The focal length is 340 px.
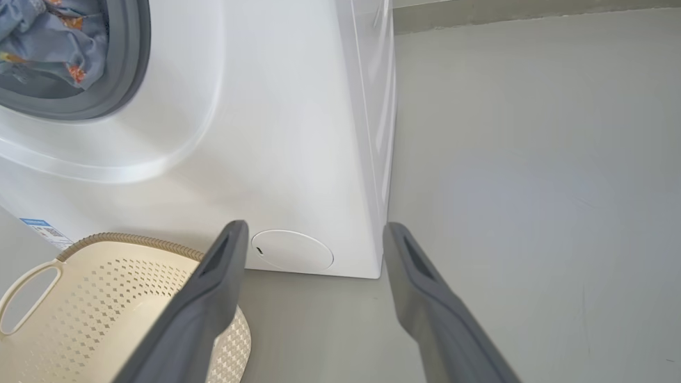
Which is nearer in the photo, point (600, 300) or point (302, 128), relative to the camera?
point (302, 128)

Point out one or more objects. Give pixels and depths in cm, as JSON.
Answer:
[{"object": "round white cap", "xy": [291, 251], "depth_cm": 42.4}, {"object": "grey-blue gasket", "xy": [135, 30], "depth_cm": 24.0}]

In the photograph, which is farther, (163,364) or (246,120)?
(246,120)

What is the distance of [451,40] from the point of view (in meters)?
0.87

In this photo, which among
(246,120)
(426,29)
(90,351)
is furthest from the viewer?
(426,29)

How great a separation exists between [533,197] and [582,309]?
16.9 cm

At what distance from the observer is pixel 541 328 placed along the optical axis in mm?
407

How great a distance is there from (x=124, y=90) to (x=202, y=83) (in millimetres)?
86

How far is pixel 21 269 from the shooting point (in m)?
0.59

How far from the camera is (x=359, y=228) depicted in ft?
1.20

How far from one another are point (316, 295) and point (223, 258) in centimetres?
41.8

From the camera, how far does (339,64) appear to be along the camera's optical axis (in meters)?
0.23

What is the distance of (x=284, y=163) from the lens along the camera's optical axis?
0.992ft

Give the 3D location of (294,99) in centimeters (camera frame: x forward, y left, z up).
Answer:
(24.9, 3.4, 6.8)

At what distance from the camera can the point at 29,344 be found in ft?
1.29

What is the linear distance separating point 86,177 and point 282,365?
1.088 feet

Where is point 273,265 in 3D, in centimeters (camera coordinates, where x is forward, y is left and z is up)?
(46.6, 9.1, -10.3)

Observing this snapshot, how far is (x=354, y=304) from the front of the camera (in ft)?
1.51
